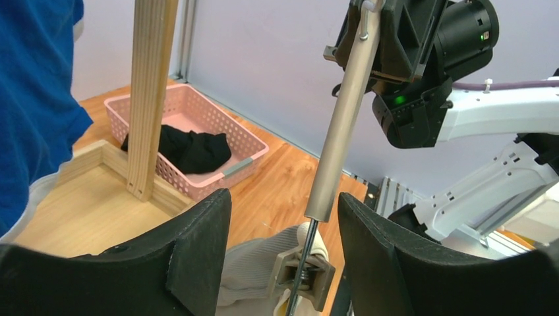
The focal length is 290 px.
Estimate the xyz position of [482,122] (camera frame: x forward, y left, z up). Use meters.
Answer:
(0.338, -0.237, 0.046)

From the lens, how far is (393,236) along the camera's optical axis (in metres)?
0.09

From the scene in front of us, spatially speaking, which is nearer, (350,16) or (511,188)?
(350,16)

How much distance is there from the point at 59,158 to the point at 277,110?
2.261 feet

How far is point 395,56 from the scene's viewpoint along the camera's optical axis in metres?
0.18

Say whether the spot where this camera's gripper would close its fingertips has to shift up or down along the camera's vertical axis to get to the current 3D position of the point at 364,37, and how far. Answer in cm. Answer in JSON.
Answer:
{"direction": "up", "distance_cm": 8.1}

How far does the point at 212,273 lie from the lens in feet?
0.37

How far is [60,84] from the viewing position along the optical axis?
21.3 centimetres

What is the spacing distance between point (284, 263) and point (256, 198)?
0.49 metres

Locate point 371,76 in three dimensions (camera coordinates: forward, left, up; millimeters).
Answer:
(232, -71, 69)

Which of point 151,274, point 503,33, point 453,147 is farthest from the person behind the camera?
point 453,147

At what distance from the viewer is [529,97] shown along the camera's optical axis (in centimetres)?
32.7

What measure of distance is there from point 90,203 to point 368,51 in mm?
518

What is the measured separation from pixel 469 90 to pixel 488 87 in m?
0.02

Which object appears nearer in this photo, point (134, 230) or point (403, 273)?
point (403, 273)

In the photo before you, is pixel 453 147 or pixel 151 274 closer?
pixel 151 274

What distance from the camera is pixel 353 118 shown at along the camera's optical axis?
137 millimetres

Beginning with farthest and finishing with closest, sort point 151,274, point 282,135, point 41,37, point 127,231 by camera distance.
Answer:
point 282,135
point 127,231
point 41,37
point 151,274

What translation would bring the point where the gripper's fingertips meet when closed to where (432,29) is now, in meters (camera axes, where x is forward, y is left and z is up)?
(0.066, -0.114, 0.119)

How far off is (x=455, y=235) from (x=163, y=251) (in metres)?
0.84

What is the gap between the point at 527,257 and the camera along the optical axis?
0.119 feet

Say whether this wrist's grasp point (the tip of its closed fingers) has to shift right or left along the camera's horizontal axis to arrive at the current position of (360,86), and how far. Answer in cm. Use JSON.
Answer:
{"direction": "right", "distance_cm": 3.8}

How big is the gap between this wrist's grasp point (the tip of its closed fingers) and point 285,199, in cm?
49.8

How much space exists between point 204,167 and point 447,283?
588mm

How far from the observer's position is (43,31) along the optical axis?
18.3 cm

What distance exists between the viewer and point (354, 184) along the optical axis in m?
0.77

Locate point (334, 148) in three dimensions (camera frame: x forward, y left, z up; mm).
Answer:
(133, -23, 6)
